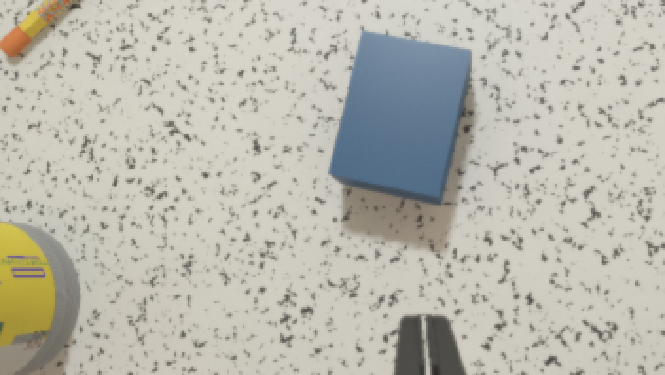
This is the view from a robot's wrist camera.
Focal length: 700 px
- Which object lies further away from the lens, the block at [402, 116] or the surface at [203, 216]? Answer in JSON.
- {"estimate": "surface at [203, 216]"}
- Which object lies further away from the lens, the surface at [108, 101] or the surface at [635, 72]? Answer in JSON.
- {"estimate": "surface at [108, 101]"}
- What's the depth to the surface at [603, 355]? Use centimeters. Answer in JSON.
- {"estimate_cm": 20.8}
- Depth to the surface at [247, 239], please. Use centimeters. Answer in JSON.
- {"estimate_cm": 23.4}
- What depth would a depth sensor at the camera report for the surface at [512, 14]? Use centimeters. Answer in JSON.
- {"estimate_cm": 22.7}
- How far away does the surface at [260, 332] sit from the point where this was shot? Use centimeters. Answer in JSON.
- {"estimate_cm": 23.0}
